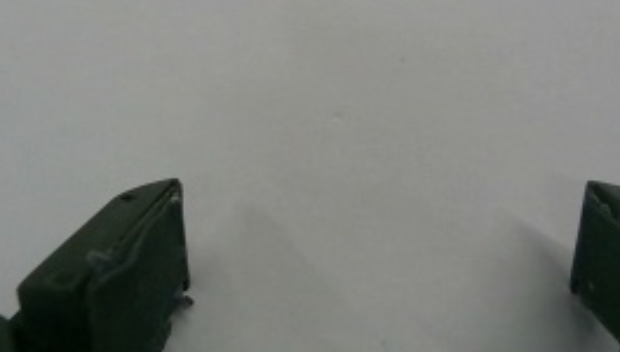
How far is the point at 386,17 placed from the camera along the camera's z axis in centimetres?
13.8

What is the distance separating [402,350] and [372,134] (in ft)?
0.16

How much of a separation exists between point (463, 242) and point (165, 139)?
0.07m

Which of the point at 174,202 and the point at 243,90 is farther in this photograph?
the point at 243,90

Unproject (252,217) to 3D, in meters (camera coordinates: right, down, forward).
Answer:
(-0.012, 0.009, 0.109)

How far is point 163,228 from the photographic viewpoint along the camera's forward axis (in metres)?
0.08

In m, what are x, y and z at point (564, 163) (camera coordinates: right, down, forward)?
(0.059, -0.003, 0.114)

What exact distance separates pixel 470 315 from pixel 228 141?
0.212ft

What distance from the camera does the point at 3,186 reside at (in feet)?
0.38

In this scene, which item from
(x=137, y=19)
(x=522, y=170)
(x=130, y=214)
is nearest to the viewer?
(x=130, y=214)

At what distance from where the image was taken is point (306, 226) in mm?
108

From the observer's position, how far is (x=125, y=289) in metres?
0.07

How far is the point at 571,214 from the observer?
10.7 centimetres

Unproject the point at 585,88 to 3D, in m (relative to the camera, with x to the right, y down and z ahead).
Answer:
(0.069, -0.022, 0.124)

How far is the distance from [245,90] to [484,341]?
0.257 feet

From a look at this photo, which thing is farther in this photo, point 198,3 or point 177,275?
point 198,3

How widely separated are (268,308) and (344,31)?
0.248 feet

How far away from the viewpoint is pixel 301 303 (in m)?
0.10

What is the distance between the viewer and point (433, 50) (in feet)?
0.43

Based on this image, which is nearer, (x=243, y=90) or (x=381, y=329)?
(x=381, y=329)

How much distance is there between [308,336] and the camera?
96 millimetres

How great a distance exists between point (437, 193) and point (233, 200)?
4.4 cm

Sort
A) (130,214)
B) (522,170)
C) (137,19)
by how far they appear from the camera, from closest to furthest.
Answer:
1. (130,214)
2. (522,170)
3. (137,19)
